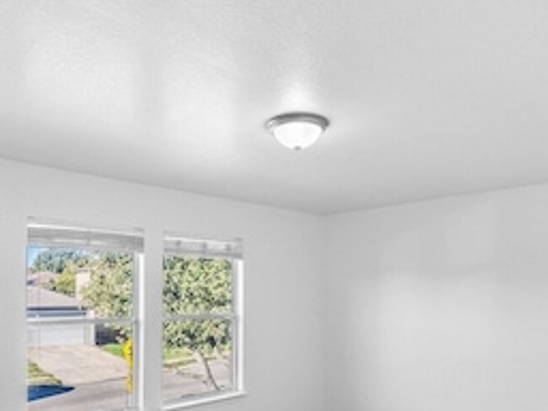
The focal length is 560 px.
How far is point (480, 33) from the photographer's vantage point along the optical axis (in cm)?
209

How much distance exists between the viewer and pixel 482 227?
4.92m

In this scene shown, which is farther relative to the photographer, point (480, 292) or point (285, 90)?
point (480, 292)

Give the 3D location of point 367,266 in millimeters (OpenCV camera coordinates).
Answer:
(969, 674, 5791)

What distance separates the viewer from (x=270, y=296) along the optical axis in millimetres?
5575

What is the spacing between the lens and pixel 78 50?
7.29ft

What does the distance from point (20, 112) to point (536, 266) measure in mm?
3910

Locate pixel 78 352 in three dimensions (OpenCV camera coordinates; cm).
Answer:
(-151, 115, 417)

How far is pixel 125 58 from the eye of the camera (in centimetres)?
229

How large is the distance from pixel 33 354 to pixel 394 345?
333 cm

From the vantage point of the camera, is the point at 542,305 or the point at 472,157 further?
the point at 542,305

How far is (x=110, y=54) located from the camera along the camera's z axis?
88.8 inches

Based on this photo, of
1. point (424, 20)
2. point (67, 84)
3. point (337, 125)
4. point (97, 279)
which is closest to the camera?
point (424, 20)

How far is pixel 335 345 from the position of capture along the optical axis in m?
5.97

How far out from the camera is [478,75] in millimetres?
2446

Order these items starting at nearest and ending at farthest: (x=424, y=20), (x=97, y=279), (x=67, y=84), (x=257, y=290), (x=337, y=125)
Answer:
(x=424, y=20) → (x=67, y=84) → (x=337, y=125) → (x=97, y=279) → (x=257, y=290)

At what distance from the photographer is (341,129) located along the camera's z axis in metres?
3.17

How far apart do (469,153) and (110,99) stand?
2.23 m

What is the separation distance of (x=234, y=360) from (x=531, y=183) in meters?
3.04

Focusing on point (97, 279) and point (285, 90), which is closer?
point (285, 90)

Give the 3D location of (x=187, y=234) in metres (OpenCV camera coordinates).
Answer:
(-0.76, 0.29, 4.90)

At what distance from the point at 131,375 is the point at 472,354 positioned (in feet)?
9.74

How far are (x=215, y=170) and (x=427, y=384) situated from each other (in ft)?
9.45
